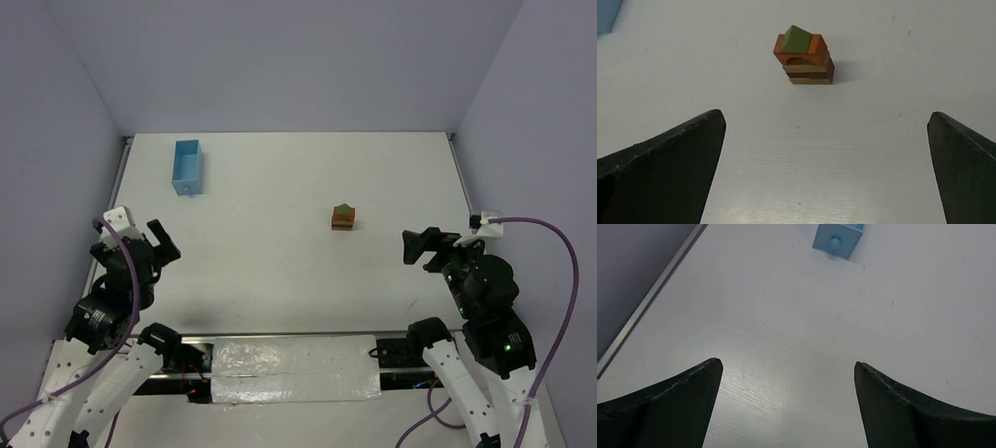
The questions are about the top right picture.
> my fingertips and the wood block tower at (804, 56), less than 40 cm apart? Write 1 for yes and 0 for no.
1
